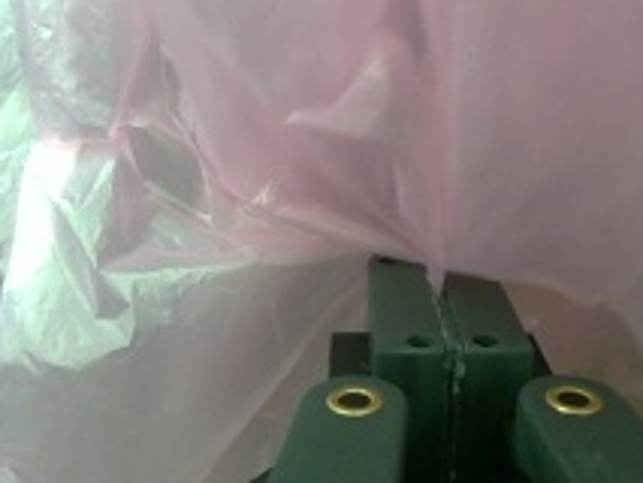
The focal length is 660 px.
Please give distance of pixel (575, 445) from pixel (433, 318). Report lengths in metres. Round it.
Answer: 0.03 metres
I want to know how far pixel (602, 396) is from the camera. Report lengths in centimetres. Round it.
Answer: 7 centimetres
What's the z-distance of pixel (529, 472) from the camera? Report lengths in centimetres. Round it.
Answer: 7 centimetres
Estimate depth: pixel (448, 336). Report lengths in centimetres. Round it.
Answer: 9 centimetres
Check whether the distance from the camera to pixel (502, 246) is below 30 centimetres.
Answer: yes
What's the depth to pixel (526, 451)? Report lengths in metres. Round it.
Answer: 0.07 metres
